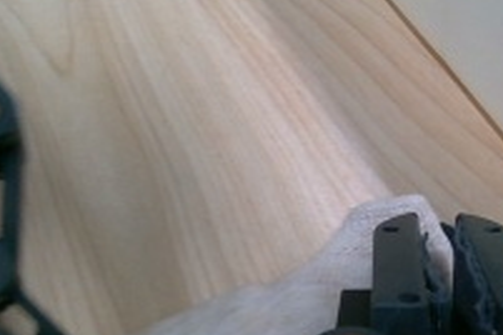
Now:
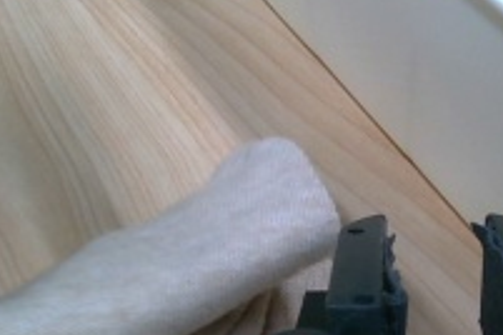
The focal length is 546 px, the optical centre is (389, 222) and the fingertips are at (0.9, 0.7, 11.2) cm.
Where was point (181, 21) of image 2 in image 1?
[288, 7]
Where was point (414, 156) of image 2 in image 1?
out of view
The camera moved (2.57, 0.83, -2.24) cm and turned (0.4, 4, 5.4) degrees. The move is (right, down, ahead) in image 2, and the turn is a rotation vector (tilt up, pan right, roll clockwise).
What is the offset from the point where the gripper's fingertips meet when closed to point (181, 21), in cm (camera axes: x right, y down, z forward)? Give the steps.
Match in image 1: (288, 7)
Lens distortion: small
Without the rotation = (288, 7) rotated by (-0.4, -4, -5.4) degrees = (228, 20)
Disparity in x = 228 - 181 = 47 px
Pixels from centre = 228 - 389 = -161 px
Depth = (focal length * move right - pixels from centre * move ahead) / disparity = (546 * 2.57 - (-161) * (-2.24)) / 47 = (1403.22 - 360.64) / 47 = 1042.58 / 47 = 22.2 cm
Right of the camera = (x - centre x) * depth / focal length = (181 - 389) * 22.2 / 546 = -8.5 cm
Down from the camera = (y - centre y) * depth / focal length = (21 - 222) * 22.2 / 546 = -8.2 cm
From the fingertips = (right, down, depth) - fingertips = (-8.5, -8.2, 22.2) - (0.9, 0.7, 11.2) = (-9.4, -8.9, 11.0) cm
Between the fingers? no
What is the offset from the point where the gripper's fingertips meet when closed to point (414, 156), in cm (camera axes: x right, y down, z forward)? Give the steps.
Match in image 1: out of view, so can't triangulate
Estimated depth ≈ 16.9 cm
Right of the camera = (x - centre x) * depth / focal length = (414 - 389) * 16.9 / 546 = 0.8 cm
Down from the camera = (y - centre y) * depth / focal length = (156 - 222) * 16.9 / 546 = -2.0 cm
From the fingertips = (right, down, depth) - fingertips = (0.8, -2.0, 16.9) - (0.9, 0.7, 11.2) = (-0.1, -2.7, 5.7) cm
Between the fingers? no
